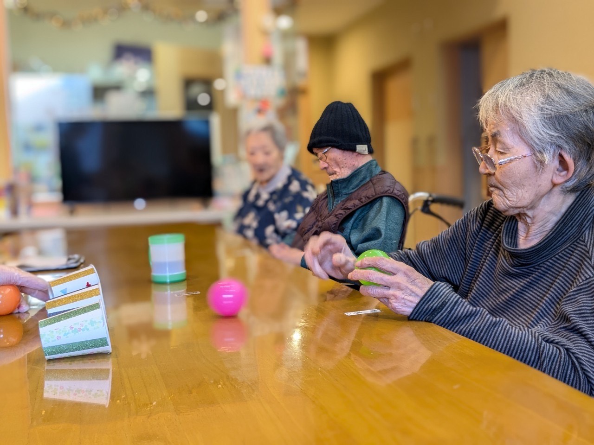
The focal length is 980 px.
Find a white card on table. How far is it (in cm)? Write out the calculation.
Pixel: (362, 312)
Edges: (345, 314), (380, 310)
Span in pixels = √((380 - 345)² + (314 - 310)²) = 35 px
Physical span ≈ 5.3 cm
Distance from the camera = focal length · physical span / span in pixels = 980 · 5.3 / 35 = 148.4 cm
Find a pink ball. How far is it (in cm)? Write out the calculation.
Pixel: (227, 296)
Edges: (208, 302), (247, 290)
Span in pixels = √((247 - 208)² + (302 - 290)²) = 41 px
Physical span ≈ 6.2 cm
Distance from the camera = focal length · physical span / span in pixels = 980 · 6.2 / 41 = 148.2 cm
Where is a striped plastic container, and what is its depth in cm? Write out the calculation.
Pixel: (167, 257)
Edges: (166, 233), (168, 282)
Span in pixels = √((168 - 166)² + (282 - 233)²) = 49 px
Physical span ≈ 9.1 cm
Distance from the camera = focal length · physical span / span in pixels = 980 · 9.1 / 49 = 182.0 cm
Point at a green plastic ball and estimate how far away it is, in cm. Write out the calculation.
Pixel: (368, 256)
Edges: (367, 285), (375, 248)
Span in pixels = √((375 - 367)² + (285 - 248)²) = 38 px
Physical span ≈ 5.6 cm
Distance from the camera = focal length · physical span / span in pixels = 980 · 5.6 / 38 = 144.4 cm
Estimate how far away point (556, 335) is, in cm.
131.2
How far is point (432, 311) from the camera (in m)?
1.37
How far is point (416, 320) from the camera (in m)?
1.38
